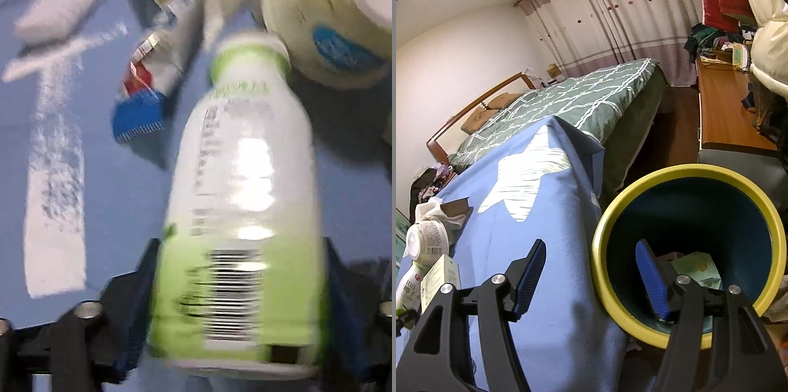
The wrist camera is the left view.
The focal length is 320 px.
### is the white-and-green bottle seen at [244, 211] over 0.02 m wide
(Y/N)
Y.

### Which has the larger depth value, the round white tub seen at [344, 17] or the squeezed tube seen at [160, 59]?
the squeezed tube

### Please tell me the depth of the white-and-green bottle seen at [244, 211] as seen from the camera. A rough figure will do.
9 cm.

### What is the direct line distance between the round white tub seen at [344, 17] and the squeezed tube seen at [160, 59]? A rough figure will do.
It's about 11 cm.

